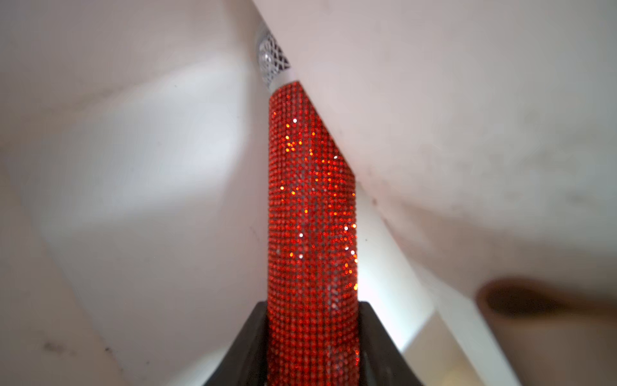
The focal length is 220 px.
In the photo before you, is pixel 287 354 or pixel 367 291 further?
pixel 367 291

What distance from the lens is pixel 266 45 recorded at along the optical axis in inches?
3.30

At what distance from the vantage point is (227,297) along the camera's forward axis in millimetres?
112

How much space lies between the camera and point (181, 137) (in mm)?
108

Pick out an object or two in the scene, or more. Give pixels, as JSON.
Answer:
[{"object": "red glitter microphone", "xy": [312, 216]}]

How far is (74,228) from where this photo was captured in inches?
3.75

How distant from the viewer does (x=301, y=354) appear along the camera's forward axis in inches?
2.46

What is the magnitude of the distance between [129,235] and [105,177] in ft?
0.09

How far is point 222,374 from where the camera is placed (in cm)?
5.4

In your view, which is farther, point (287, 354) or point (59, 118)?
point (59, 118)

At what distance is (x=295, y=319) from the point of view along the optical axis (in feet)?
0.21

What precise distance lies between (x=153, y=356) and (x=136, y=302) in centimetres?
2.5

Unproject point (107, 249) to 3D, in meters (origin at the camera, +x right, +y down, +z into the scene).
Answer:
(-0.093, 0.025, 0.098)

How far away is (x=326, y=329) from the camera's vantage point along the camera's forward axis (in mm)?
64

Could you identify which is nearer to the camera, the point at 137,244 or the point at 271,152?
the point at 271,152

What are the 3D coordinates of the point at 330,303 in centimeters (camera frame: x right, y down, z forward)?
(0.6, 3.2, 6.6)

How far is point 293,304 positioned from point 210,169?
0.255 ft

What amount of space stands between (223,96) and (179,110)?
23 mm
